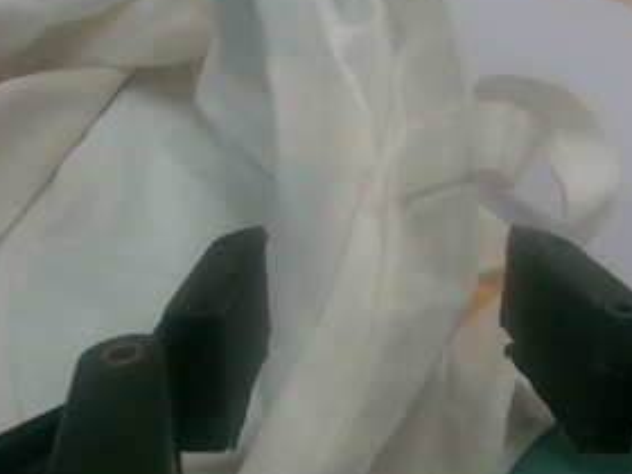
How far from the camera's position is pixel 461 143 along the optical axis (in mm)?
140

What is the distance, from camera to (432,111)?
0.153m

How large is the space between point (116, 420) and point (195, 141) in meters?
0.193

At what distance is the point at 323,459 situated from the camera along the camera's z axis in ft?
0.385

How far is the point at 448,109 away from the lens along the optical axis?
14.9cm

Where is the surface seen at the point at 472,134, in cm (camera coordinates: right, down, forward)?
(4.5, -3.0, 13.9)

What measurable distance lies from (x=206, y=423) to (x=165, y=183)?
0.155 metres

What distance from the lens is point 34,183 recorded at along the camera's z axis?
0.217 meters

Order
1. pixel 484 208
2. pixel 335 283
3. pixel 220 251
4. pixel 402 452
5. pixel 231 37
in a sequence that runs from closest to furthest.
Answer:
pixel 220 251, pixel 402 452, pixel 335 283, pixel 231 37, pixel 484 208

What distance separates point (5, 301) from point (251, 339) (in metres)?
0.146

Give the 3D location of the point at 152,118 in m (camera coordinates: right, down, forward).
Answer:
(-0.077, -0.056, 0.237)

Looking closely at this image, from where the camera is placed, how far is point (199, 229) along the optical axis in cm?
20.0

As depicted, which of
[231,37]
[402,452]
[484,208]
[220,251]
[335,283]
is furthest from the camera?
[484,208]

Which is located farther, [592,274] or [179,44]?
[179,44]

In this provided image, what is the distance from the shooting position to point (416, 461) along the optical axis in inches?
4.91

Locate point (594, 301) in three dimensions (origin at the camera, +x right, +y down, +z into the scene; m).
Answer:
(0.041, 0.010, 0.070)

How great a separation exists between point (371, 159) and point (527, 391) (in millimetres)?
90

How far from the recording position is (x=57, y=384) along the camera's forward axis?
0.164m

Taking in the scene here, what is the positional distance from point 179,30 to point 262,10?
0.305ft

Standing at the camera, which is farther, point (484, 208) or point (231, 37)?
point (484, 208)

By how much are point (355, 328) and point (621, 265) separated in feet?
0.449

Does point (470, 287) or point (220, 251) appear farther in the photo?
point (470, 287)

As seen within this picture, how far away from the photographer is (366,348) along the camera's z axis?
136 millimetres
